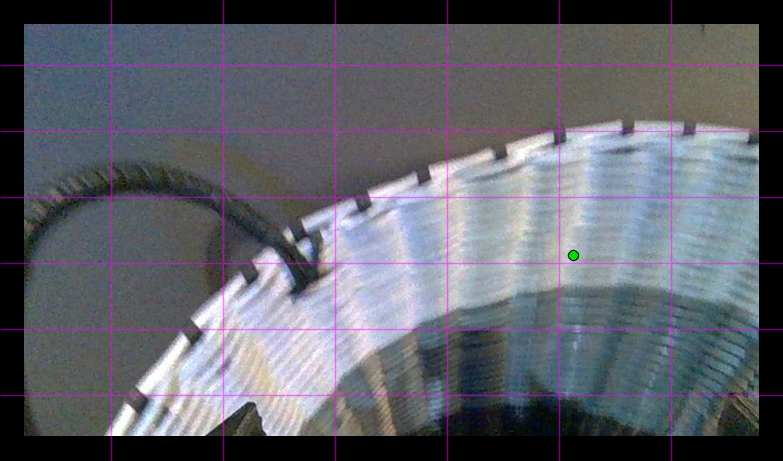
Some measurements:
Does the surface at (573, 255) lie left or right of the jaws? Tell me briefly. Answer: I'd say right.
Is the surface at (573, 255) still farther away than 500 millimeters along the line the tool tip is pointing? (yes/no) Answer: no
